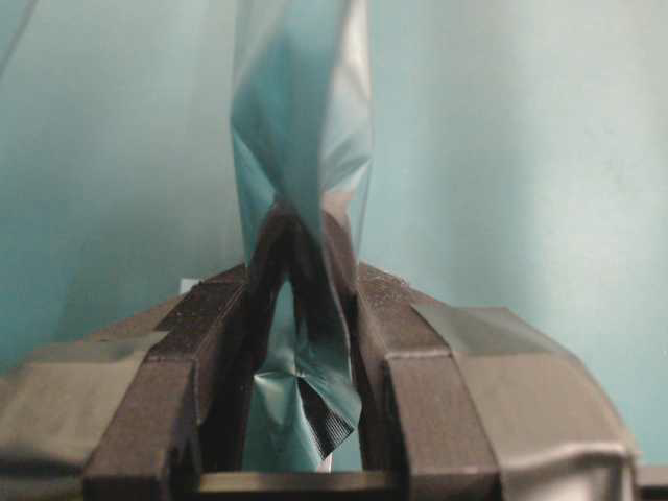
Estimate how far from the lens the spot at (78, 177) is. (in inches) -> approximately 5.8 in
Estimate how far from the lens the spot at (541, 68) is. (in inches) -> approximately 6.7 in
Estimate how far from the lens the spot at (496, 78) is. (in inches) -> approximately 6.6 in
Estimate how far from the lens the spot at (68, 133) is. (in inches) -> approximately 6.0 in
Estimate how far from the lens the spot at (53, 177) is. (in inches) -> approximately 5.7 in
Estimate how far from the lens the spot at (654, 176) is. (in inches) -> approximately 6.1 in
